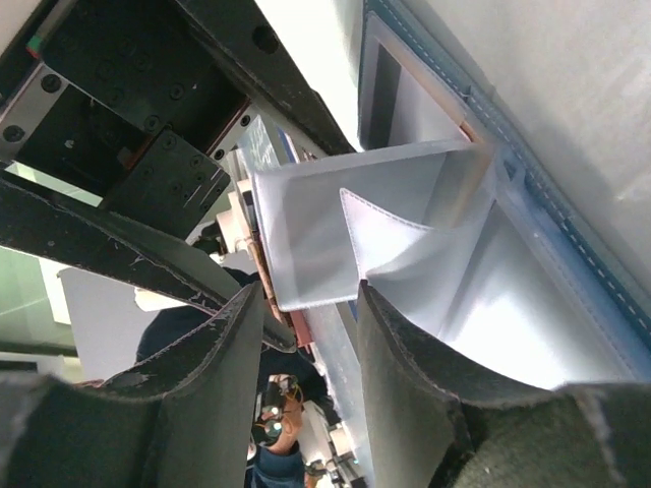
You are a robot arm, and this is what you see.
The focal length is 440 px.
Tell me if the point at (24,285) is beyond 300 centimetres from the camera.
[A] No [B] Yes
A
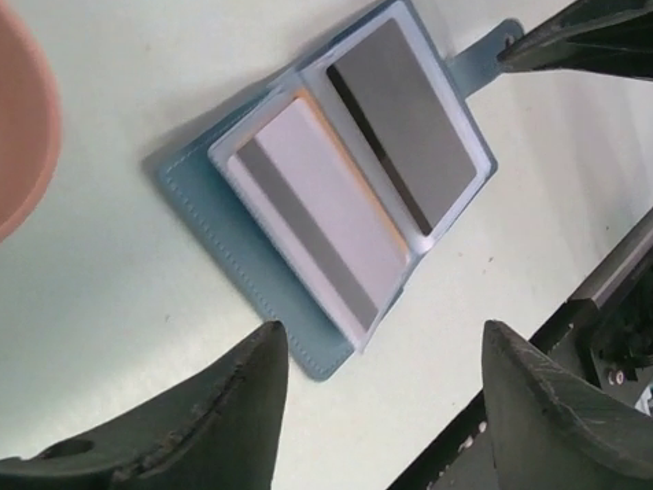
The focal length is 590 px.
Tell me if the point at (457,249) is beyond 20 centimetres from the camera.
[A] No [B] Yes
B
